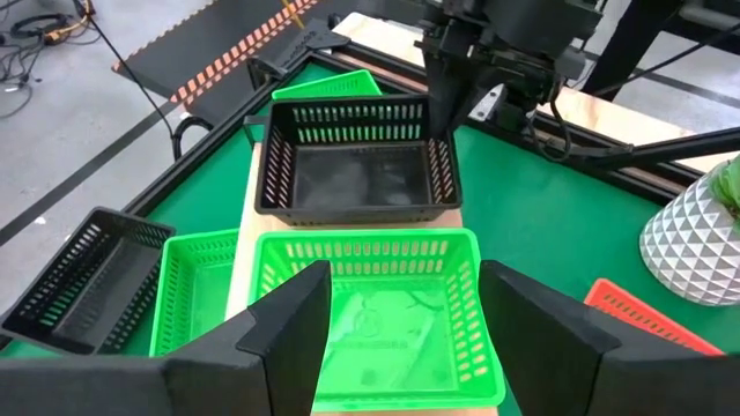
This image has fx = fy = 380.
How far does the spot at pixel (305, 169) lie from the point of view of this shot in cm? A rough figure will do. about 36 cm
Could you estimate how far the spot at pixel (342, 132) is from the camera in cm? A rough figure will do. about 36 cm
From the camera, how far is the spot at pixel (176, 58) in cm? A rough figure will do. about 194 cm
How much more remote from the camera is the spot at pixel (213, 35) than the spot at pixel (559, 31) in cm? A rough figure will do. about 181 cm
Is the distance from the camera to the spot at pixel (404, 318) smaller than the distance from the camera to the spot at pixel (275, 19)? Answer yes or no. yes
